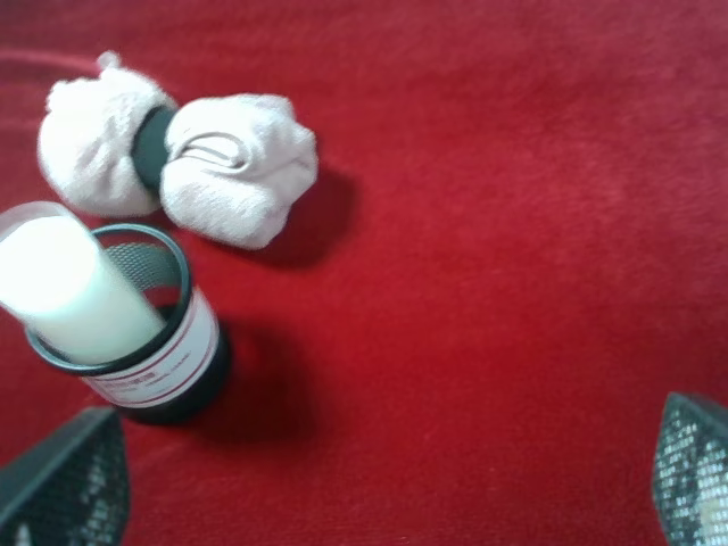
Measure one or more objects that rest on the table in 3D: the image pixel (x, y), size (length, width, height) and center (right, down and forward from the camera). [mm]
rolled white towel: [234, 171], [114, 80, 87], [-77, -75, 462] mm

